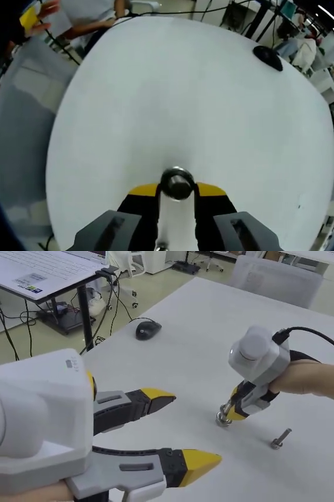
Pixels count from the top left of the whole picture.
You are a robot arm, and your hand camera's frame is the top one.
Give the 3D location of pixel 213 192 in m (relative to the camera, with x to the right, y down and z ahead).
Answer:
(0.035, 0.052, 0.081)

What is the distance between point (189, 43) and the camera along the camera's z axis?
22.4 cm

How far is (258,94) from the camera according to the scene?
0.192 meters

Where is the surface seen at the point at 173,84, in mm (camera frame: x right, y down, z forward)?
(9, -65, 191)

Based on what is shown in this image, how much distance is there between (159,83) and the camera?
19.1cm

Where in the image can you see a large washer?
(176,185)

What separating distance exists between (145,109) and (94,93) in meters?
0.102

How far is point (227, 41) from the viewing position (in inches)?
9.31

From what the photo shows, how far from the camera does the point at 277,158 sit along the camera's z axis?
15.6cm

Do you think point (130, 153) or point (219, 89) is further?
point (219, 89)

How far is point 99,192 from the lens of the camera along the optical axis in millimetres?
142

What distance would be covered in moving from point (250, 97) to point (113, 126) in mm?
239

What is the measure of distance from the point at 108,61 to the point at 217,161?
0.868 ft

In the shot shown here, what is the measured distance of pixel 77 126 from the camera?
170 mm

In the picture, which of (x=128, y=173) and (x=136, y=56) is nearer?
(x=128, y=173)

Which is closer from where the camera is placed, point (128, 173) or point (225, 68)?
point (128, 173)

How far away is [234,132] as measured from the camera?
169mm

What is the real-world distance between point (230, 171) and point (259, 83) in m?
0.194
